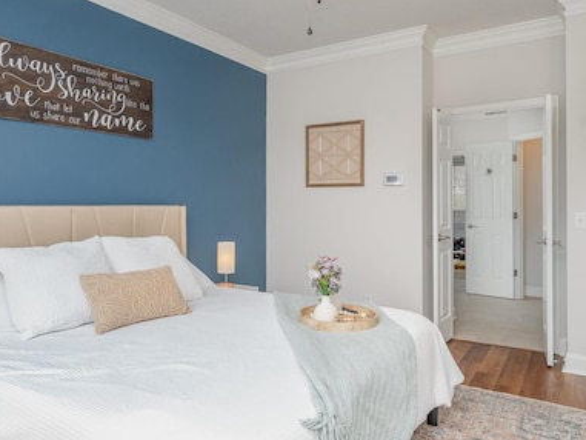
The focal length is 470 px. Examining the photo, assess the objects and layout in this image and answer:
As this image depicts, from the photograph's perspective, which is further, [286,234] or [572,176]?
[286,234]

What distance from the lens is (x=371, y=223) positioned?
4509 millimetres

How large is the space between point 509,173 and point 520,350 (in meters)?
3.06

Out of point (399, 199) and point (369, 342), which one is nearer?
point (369, 342)

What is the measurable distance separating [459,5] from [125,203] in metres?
2.96

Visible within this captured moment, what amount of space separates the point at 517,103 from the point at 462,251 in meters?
4.29

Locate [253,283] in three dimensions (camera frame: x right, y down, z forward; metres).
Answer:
(-0.42, 0.66, 4.82)

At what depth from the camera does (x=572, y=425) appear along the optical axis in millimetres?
2738

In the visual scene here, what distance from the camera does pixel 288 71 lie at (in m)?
4.94

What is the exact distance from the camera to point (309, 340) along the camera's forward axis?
202 centimetres

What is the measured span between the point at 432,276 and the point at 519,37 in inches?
87.2

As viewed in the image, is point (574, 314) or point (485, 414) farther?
point (574, 314)

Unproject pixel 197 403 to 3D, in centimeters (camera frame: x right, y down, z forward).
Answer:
(-29, 55, 137)

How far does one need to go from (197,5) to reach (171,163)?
124cm

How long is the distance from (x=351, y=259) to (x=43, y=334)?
3.02m

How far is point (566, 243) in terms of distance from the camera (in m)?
3.75

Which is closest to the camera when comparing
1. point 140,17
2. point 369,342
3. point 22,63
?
point 369,342

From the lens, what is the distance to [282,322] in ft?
7.42

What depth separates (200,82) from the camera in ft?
13.5

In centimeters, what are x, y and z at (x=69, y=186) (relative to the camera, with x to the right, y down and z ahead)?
(-149, -22, 304)

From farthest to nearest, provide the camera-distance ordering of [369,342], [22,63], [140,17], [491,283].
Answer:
1. [491,283]
2. [140,17]
3. [22,63]
4. [369,342]

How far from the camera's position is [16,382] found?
1.55m

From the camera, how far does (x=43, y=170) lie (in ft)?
9.47
